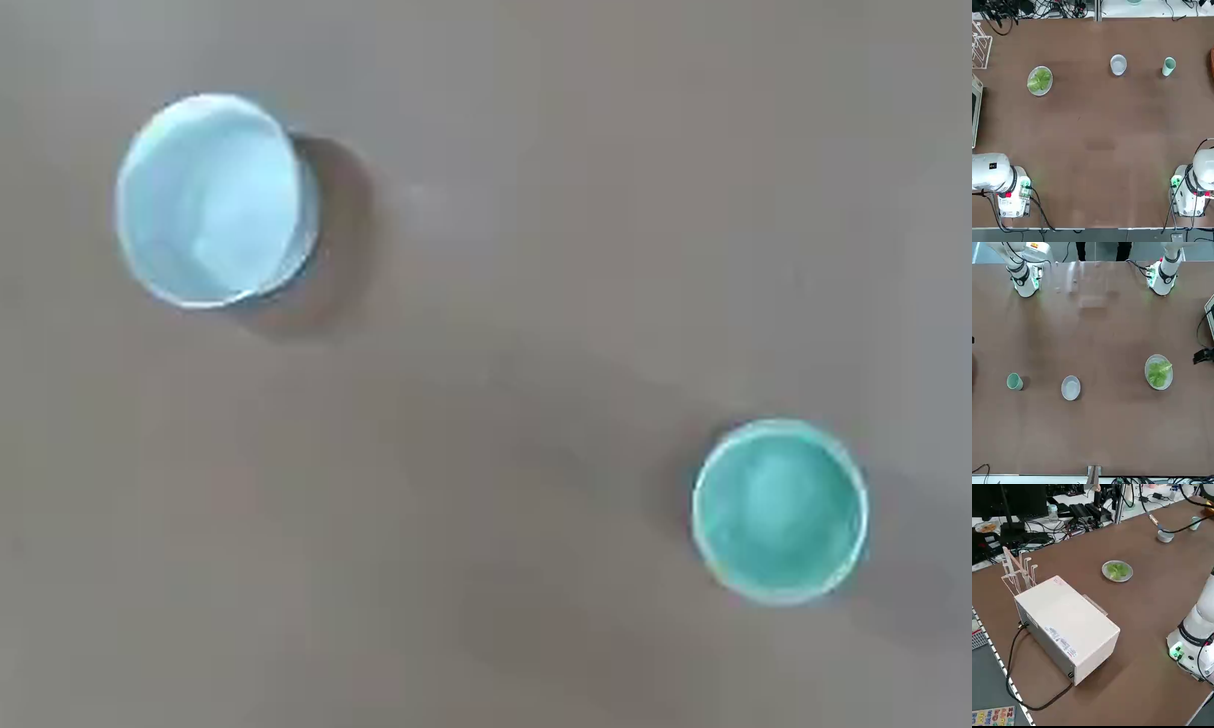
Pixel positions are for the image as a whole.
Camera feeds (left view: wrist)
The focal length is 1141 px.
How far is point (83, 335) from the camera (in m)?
0.708
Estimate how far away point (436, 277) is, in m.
0.638
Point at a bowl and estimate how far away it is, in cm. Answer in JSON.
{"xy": [212, 198], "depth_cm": 66.9}
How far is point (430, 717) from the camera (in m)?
0.630
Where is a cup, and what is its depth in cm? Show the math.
Location: (779, 509)
Opposite edges: (779, 421), (779, 605)
Apparent size = 605 - 421 = 184 px
Physical size ~ 8.9 cm
Depth = focal length * physical size / apparent size = 1141 * 8.9 / 184 = 55.2 cm
